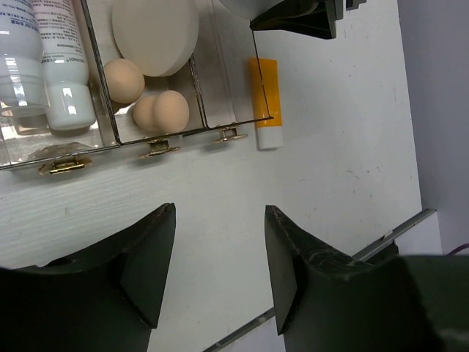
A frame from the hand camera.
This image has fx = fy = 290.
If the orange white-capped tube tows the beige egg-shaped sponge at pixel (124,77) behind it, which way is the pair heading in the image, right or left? right
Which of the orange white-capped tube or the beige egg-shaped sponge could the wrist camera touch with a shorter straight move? the beige egg-shaped sponge
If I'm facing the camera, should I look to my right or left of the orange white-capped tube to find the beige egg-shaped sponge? right
